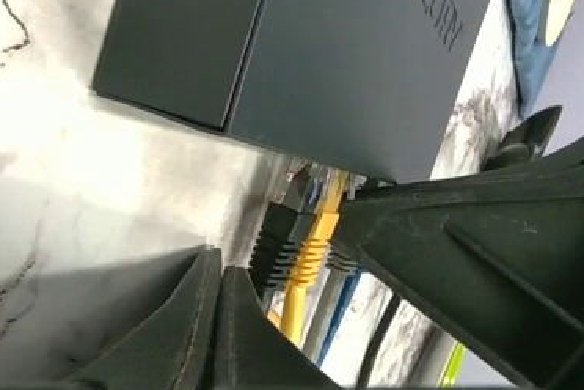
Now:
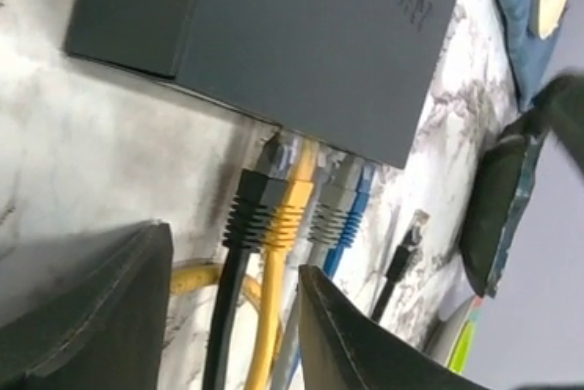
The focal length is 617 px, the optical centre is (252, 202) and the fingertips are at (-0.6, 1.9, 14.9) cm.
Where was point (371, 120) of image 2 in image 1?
[401, 142]
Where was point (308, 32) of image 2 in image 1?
[353, 64]
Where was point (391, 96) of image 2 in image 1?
[420, 116]
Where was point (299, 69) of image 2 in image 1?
[343, 105]
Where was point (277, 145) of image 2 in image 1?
[307, 178]
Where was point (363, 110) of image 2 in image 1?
[397, 139]
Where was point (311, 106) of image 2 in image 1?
[351, 138]
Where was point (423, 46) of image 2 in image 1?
[451, 65]
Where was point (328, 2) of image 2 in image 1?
[373, 30]
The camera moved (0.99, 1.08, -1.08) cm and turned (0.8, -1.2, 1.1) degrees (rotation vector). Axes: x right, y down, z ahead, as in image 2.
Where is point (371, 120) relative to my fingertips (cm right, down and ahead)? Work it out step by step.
Same point in image 1: (401, 142)
Lens distortion: small
With the camera's turn undone = (401, 142) rotated by (-0.8, 1.2, -1.1) degrees = (413, 147)
Parallax in x = 413 − 371 = 42 px
Pixels from centre = 413 − 252 = 161 px
Depth = (focal length × move right − pixels from centre × move ahead) ÷ parallax = (617 × 0.99 − 161 × (-1.08)) ÷ 42 = (610.83 − (-173.88)) ÷ 42 = 784.71 ÷ 42 = 18.7 cm
Right of the camera = (x − centre x) × depth ÷ focal length = (371 − 252) × 18.7 ÷ 617 = 3.6 cm
Down from the camera = (y − centre y) × depth ÷ focal length = (120 − 202) × 18.7 ÷ 617 = -2.5 cm
From the fingertips = (right, down, depth) − fingertips = (3.6, -2.5, 18.7) − (-0.6, 1.9, 14.9) = (4.2, -4.4, 3.8) cm
If I closed now, would that point be between the fingertips? no
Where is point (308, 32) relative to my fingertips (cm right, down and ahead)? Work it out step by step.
Same point in image 1: (353, 64)
Lens distortion: small
With the camera's turn undone = (353, 64) rotated by (-0.8, 1.2, -1.1) degrees = (363, 71)
Parallax in x = 363 − 308 = 55 px
Pixels from centre = 363 − 252 = 111 px
Depth = (focal length × move right − pixels from centre × move ahead) ÷ parallax = (617 × 0.99 − 111 × (-1.08)) ÷ 55 = (610.83 − (-119.88)) ÷ 55 = 730.71 ÷ 55 = 13.3 cm
Right of the camera = (x − centre x) × depth ÷ focal length = (308 − 252) × 13.3 ÷ 617 = 1.2 cm
Down from the camera = (y − centre y) × depth ÷ focal length = (32 − 202) × 13.3 ÷ 617 = -3.7 cm
From the fingertips = (right, down, depth) − fingertips = (1.2, -3.7, 13.3) − (-0.6, 1.9, 14.9) = (1.8, -5.6, -1.6) cm
If I closed now, would that point be between the fingertips? no
